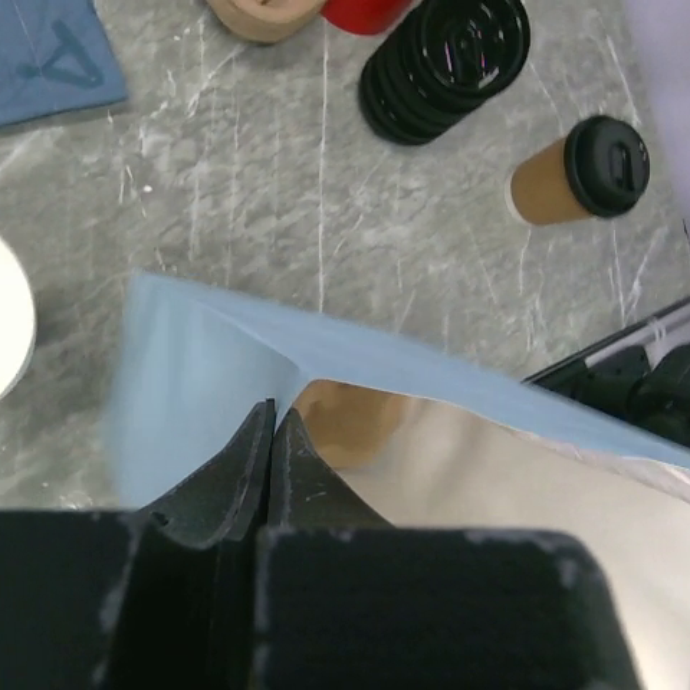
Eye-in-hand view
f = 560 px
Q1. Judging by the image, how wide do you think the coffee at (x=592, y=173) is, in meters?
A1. Around 0.078 meters across.

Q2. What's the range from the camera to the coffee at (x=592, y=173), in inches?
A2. I'd estimate 17.7 inches.

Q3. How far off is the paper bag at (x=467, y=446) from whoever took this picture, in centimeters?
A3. Somewhere near 33.7 centimeters.

